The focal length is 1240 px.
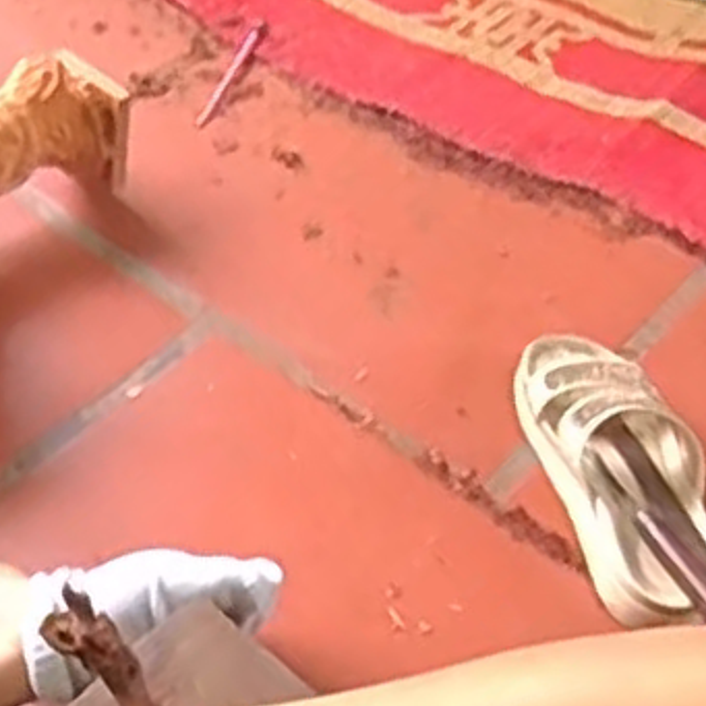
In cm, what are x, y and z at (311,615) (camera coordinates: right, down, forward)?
(-2.6, 16.0, 75.1)

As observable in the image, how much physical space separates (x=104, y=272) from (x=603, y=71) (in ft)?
1.748

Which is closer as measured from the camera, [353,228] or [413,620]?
[413,620]

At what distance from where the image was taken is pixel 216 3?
121.4 cm

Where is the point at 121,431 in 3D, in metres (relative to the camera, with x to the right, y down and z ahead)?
(-0.160, 0.054, 0.844)

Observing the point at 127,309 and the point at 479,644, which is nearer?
the point at 479,644

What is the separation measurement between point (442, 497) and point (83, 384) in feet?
0.887

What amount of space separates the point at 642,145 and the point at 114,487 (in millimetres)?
577

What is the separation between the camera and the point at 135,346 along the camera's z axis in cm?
91.3

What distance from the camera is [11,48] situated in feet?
3.716

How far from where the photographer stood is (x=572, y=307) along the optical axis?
37.89 inches

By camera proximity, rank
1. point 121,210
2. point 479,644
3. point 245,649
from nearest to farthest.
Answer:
point 245,649 → point 479,644 → point 121,210

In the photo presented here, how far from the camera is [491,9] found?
4.123ft

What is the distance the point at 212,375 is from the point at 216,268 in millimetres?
112

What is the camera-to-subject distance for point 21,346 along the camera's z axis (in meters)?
0.902

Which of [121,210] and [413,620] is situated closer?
[413,620]

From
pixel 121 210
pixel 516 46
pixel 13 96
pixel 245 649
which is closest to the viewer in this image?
pixel 245 649

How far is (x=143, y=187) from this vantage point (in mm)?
1033

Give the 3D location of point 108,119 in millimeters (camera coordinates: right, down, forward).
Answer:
(-190, -182, 950)

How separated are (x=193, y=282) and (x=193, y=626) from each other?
1.263 feet

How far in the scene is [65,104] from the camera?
0.923m

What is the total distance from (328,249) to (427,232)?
0.280ft

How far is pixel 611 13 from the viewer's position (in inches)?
49.61
